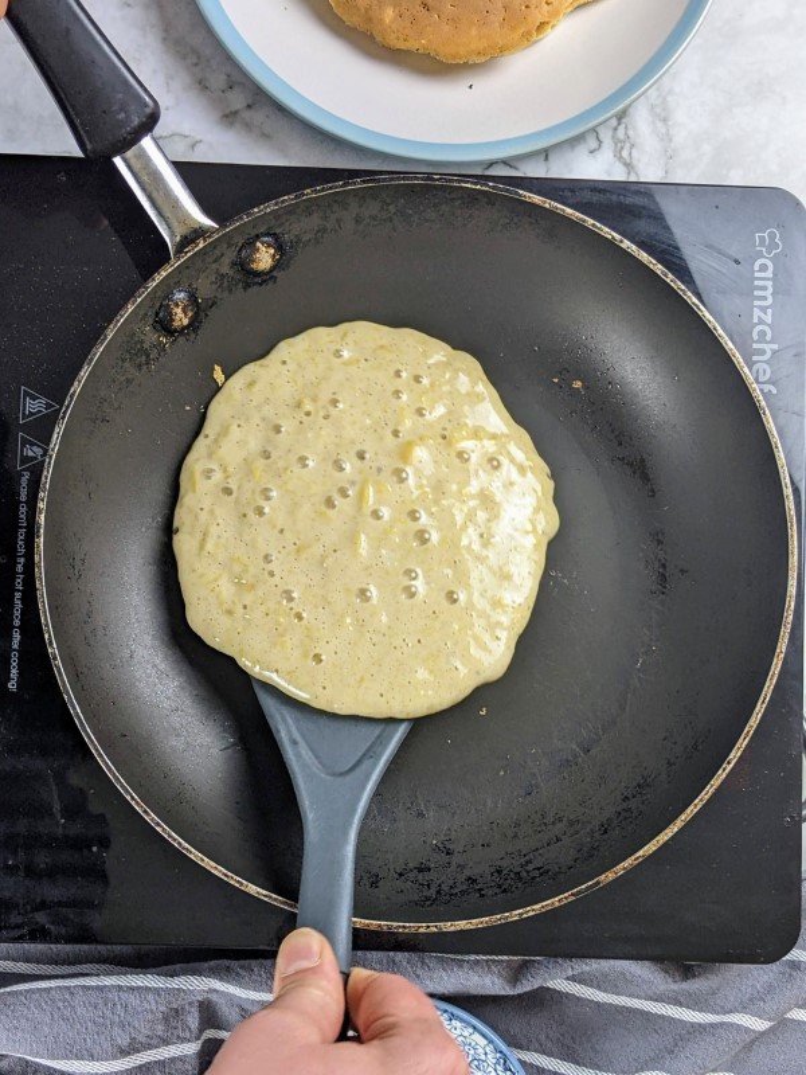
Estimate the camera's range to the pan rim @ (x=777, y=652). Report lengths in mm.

599 millimetres

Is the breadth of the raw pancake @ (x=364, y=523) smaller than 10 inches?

yes

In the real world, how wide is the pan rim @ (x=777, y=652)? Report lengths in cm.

27.7 centimetres

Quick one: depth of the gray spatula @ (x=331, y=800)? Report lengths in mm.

587 millimetres

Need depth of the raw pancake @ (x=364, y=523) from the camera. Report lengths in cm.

59.1 centimetres

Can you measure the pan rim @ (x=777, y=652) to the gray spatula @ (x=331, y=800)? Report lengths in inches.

6.7 inches

